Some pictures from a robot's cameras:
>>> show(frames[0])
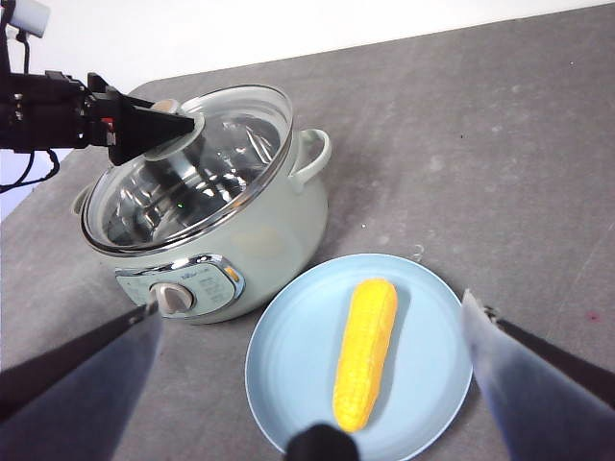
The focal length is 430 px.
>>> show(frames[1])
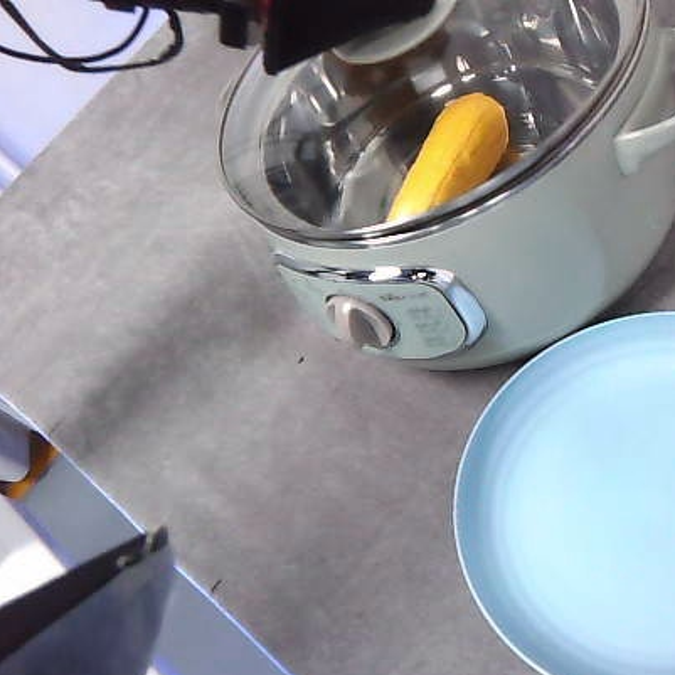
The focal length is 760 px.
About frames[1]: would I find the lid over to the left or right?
Right
